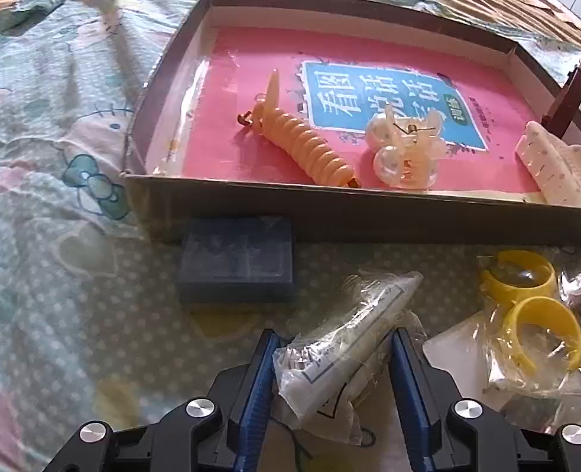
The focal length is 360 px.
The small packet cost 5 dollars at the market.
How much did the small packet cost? The small packet cost 5 dollars.
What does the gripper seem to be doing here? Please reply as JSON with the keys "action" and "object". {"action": "grasping", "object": "clear plastic packet"}
How far from the camera would you say the surface at (367, 59) is, in millimetres? I'd say 260 millimeters.
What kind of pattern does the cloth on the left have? The cloth has a pattern of flowers and small dots.
Quick one: depth of the white packet near (351, 332), in millimetres? Roughly 105 millimeters from the viewpoint.
Depth-wise, which is further back, the tray near (380, 225) or the surface at (92, 153)? The surface at (92, 153) is further.
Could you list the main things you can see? Box, orange screw-shaped item, plastic packet, dark block, yellow rings, gripper, patterned cloth
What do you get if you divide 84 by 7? Dividing 84 by 7 gives 12.
In this picture, how far from the camera is the surface at (330, 175), in millimetres? Depth: 163 millimeters.
